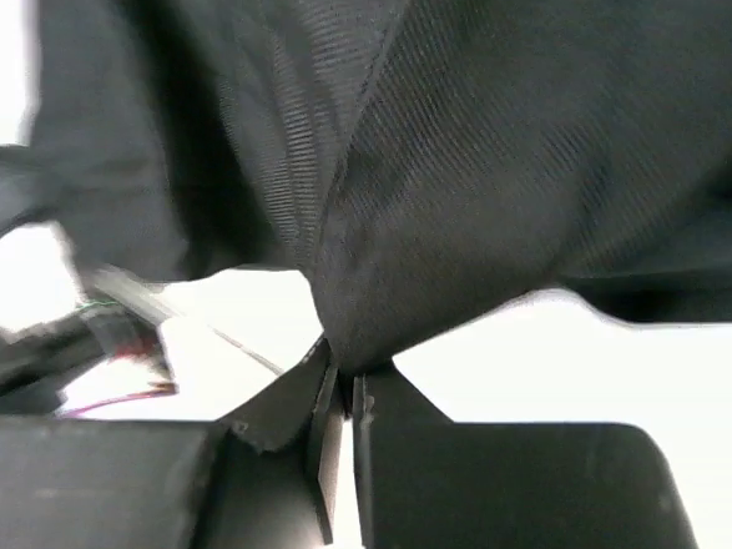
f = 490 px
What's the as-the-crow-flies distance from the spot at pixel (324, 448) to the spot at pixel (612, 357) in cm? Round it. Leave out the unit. 14
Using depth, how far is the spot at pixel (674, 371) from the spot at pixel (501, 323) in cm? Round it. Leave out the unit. 7
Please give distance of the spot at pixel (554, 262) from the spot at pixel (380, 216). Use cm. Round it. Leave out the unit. 6
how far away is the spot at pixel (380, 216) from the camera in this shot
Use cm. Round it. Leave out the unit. 14
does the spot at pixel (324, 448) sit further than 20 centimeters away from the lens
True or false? False
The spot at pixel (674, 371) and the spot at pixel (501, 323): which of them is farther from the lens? spot at pixel (501, 323)
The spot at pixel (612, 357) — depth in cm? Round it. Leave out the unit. 18
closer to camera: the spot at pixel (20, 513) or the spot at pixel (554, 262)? spot at pixel (20, 513)
